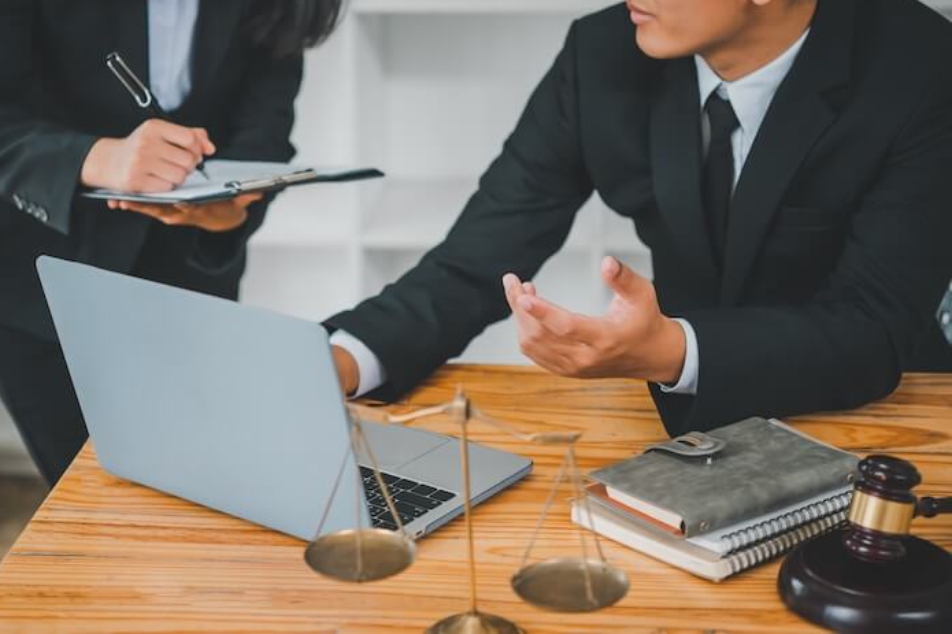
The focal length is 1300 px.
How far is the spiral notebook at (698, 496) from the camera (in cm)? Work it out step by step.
Opposite edges: (601, 536), (855, 455)
Real size ≈ 22.2 cm
Size in pixels = √((855 - 601)² + (536 - 455)²) = 267 px
Distance = focal length × real size / size in pixels = 1300 × 22.2 / 267 = 108.1 cm
